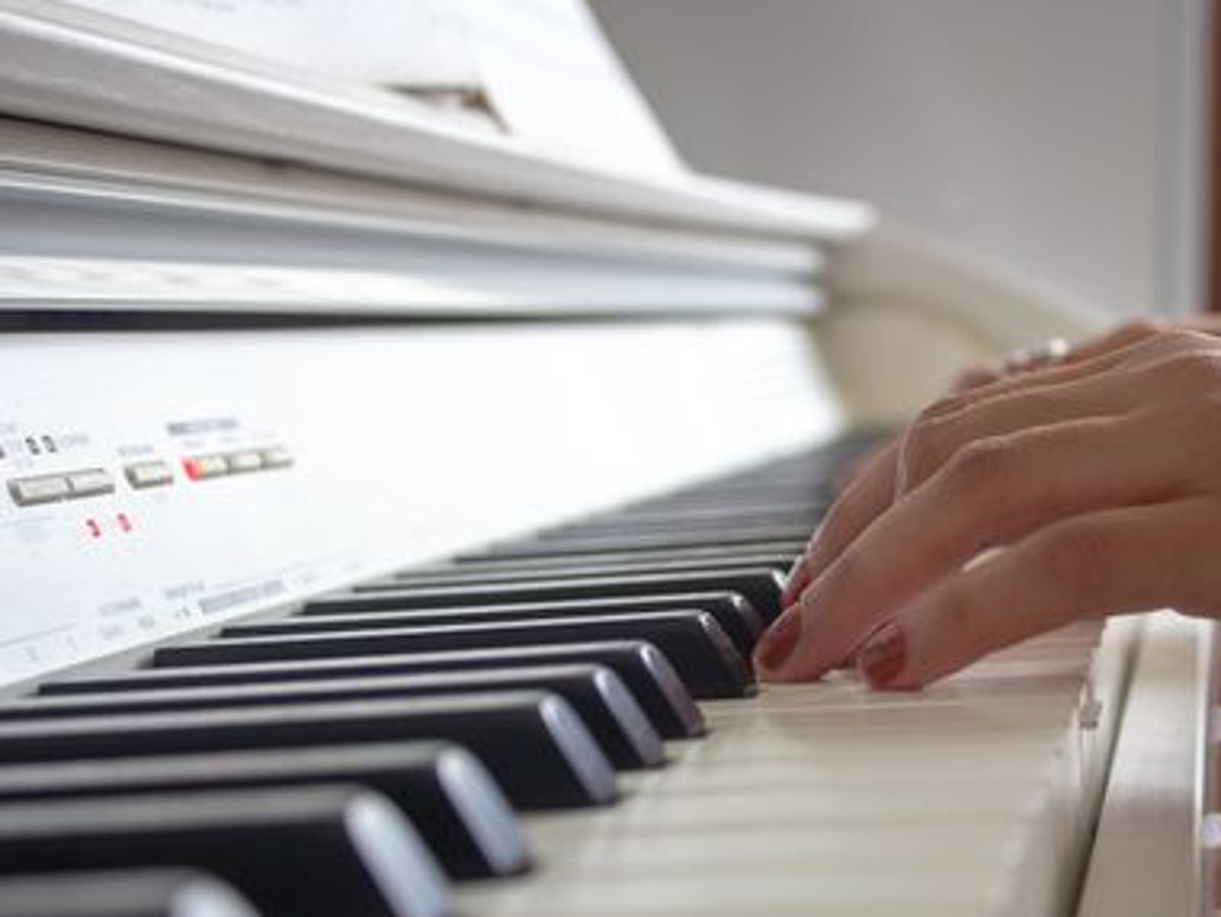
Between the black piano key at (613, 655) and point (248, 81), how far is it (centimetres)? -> 12.8 centimetres
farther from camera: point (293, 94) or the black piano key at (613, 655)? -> Point (293, 94)
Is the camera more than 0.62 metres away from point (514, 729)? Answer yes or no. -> No
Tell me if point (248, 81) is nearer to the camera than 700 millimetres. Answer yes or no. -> Yes
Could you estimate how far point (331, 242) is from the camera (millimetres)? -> 627 millimetres
